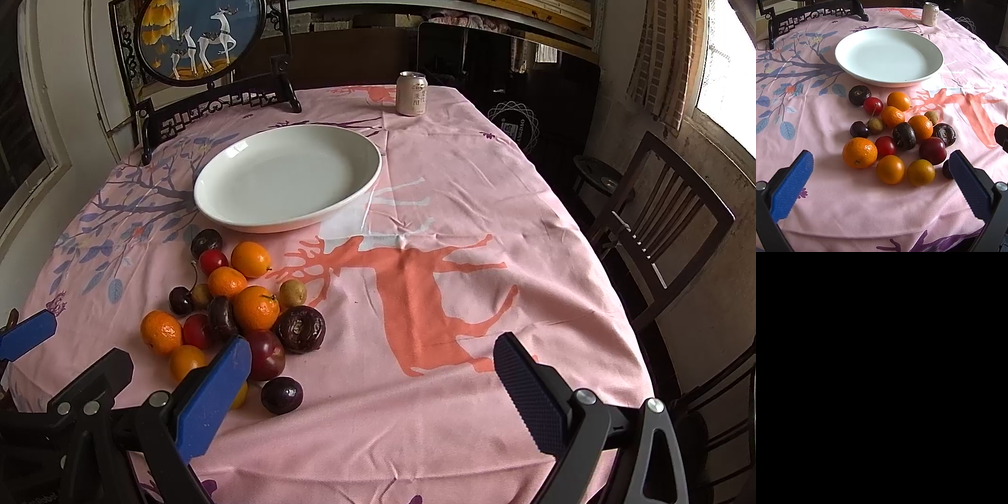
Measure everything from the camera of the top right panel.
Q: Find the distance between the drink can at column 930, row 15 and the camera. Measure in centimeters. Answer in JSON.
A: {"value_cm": 50.9}
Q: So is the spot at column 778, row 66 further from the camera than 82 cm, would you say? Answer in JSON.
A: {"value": false}
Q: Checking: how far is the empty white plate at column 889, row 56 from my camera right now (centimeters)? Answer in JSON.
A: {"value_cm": 38.7}
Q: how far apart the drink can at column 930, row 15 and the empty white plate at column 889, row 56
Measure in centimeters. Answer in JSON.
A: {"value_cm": 31.5}
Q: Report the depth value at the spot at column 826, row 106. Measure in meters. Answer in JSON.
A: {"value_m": 0.291}
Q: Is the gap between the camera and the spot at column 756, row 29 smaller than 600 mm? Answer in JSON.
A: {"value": false}
